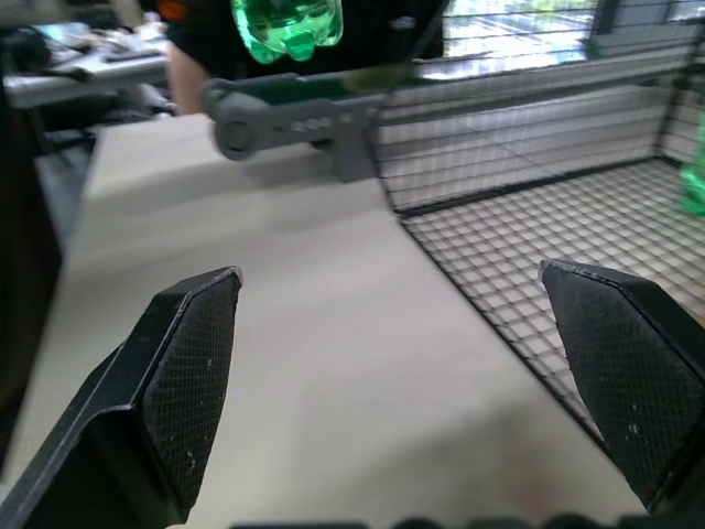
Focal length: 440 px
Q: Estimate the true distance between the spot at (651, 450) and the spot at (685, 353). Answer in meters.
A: 0.017 m
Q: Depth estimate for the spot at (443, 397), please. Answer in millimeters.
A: 198 mm
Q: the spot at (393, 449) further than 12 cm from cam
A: Yes
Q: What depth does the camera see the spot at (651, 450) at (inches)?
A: 2.6 in
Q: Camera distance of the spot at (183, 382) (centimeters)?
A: 7.0 cm
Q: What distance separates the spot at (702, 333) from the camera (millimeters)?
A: 64 mm
